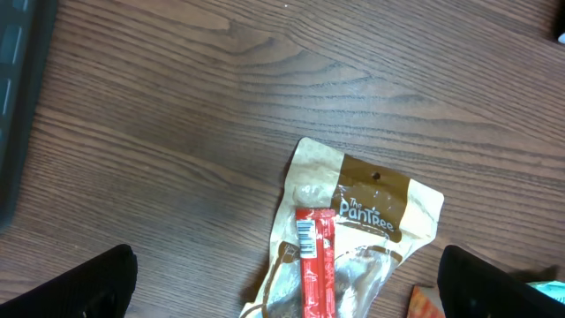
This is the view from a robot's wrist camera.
Estimate the camera's range to the surface at (263, 99). (Unit: m)
~0.256 m

How much distance separates the camera from the surface at (515, 34)? (Unit: m)
~0.259 m

Give me the depth of the surface at (192, 73). (Unit: m)
~0.249 m

the surface at (403, 197) further than 0.47 m from cam
Yes or no?
No

Let me know the depth of the surface at (366, 282). (Unit: m)
~0.262 m

If I drew a straight line from the surface at (366, 282) to the surface at (192, 73), how long would it be? (Unit: m)
~0.244 m

How far is the surface at (205, 24) from me, looking through this camera? (Unit: m)
~0.243 m

Depth reading at the surface at (81, 258)? (Unit: m)
~0.270 m

